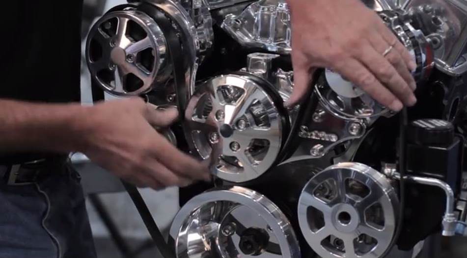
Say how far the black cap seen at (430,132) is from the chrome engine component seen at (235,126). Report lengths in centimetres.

30.8

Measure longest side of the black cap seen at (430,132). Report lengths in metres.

0.068

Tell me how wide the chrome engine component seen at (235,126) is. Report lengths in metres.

0.171

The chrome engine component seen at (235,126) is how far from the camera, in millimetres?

1708

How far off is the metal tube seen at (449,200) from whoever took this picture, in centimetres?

158.6

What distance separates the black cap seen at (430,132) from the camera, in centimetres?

159.0

